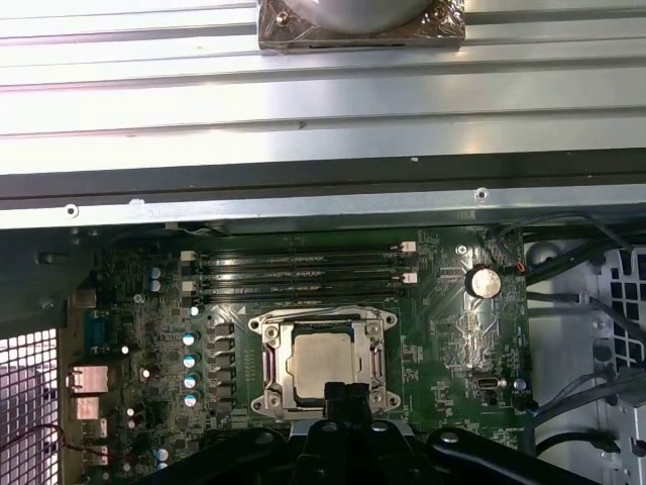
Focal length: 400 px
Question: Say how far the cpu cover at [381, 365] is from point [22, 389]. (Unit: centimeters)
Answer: 21.1 cm

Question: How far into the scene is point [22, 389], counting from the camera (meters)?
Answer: 0.217 m

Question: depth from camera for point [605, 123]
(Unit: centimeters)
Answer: 30.3 cm

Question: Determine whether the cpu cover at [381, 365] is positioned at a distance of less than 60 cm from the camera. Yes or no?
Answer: yes

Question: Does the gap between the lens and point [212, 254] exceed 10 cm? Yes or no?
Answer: yes

